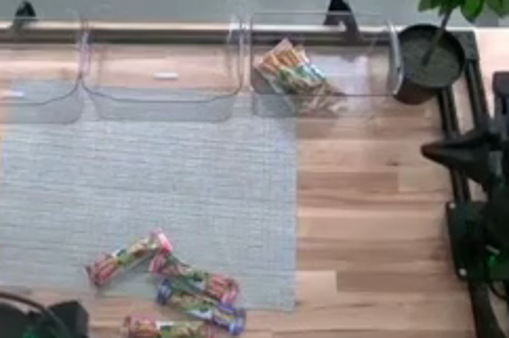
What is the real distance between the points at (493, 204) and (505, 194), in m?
0.017
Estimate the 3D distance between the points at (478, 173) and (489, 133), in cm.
4.6
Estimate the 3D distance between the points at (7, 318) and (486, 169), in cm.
51.8
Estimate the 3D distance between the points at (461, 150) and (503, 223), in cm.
9.7
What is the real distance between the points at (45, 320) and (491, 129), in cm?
51.6
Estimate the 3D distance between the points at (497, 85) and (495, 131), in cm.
5.6
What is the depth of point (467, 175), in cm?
74.4
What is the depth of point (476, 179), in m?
0.742
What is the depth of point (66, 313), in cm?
82.5
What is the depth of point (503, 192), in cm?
67.2
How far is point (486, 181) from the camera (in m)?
0.717
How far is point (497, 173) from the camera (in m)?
0.707
